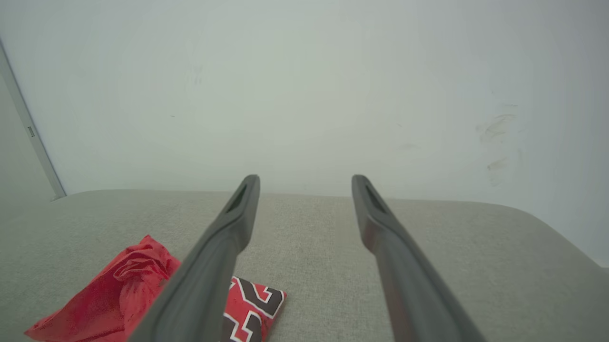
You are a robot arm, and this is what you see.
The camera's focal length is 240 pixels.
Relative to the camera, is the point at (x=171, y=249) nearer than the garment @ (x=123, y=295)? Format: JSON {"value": false}
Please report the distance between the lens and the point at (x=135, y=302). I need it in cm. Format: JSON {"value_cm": 20.8}
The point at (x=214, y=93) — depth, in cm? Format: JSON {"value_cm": 62.9}
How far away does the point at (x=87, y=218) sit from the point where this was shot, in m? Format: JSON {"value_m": 0.452}
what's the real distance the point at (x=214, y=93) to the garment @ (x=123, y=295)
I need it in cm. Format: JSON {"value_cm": 52.9}
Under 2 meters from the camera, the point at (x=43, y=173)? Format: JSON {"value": true}
